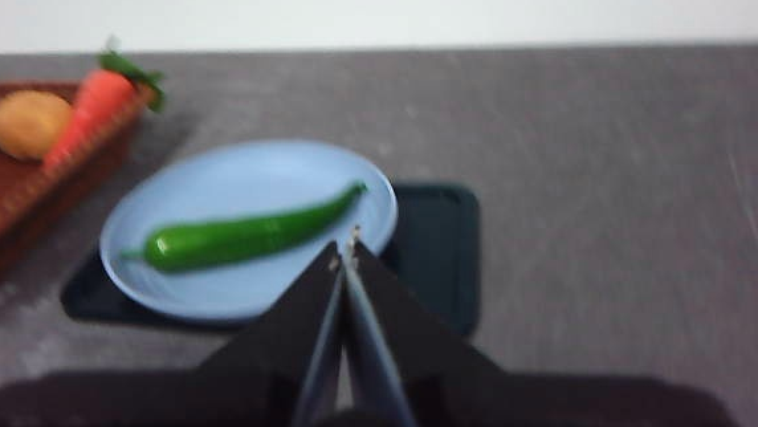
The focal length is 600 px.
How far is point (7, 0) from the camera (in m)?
0.813
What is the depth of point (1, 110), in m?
0.524
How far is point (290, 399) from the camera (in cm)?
7.1
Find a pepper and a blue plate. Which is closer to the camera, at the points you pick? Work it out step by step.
Pepper: at (176, 248), depth: about 38.3 cm
Blue plate: at (259, 177), depth: about 49.3 cm
Compare the depths: 38.3 < 49.3
Answer: pepper
